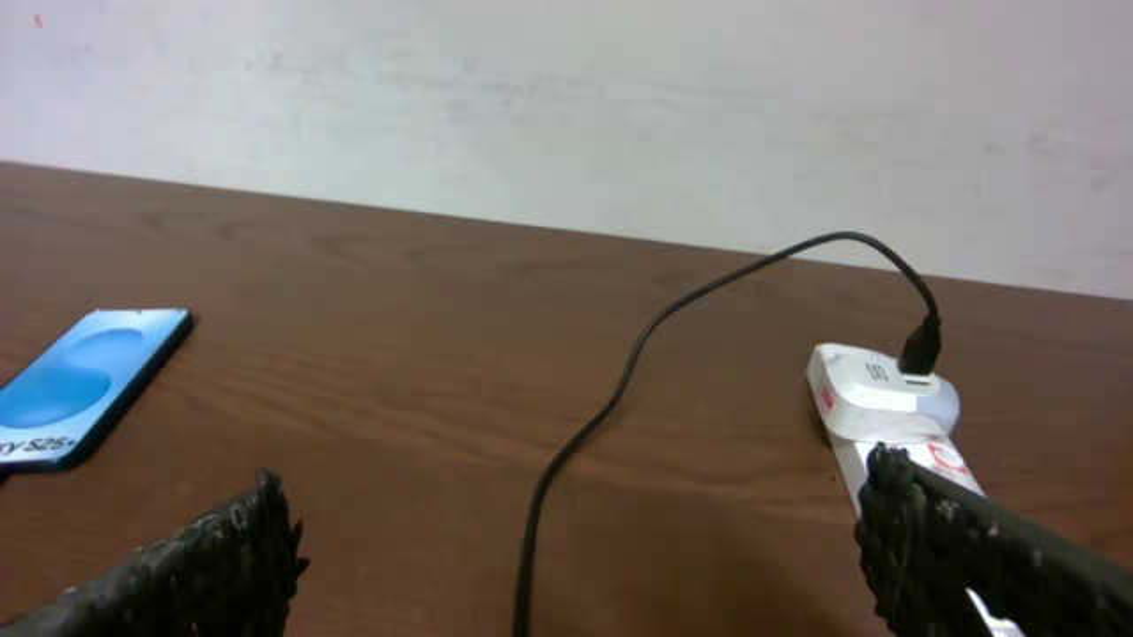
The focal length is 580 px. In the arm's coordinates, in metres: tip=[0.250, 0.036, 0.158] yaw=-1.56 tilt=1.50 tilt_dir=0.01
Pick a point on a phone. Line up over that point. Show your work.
Phone: pixel (68, 397)
Spot straight below the gripper: below the picture
Gap right in the picture: about -0.288 m
Gap up in the picture: about 0.205 m
Picture right, in the arm's axes = (cos(yaw), sin(yaw)) = (cos(-1.56), sin(-1.56)) = (0.011, -1.000)
Picture up, in the arm's axes = (-sin(yaw), cos(yaw)) = (1.000, 0.011)
Move = gap right * picture right + gap up * picture up = -0.288 * (0.011, -1.000) + 0.205 * (1.000, 0.011) = (0.202, 0.290) m
Goal = tip + move = (0.250, 0.036) + (0.202, 0.290) = (0.452, 0.326) m
Distance to move = sqrt(0.202^2 + 0.290^2) = 0.353 m
Lined up to begin with (within 0.02 m)? 0.353 >= 0.02, so no
